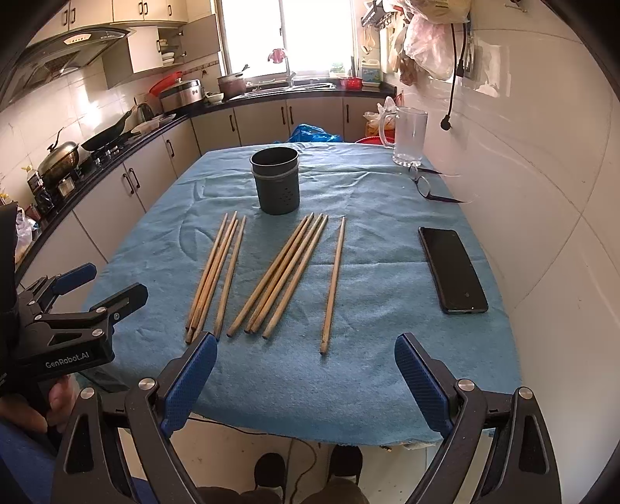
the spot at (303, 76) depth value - 152 cm.
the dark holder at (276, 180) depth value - 36 cm.
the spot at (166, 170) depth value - 121 cm.
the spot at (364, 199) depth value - 43 cm.
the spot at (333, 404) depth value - 20 cm.
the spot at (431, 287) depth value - 28 cm.
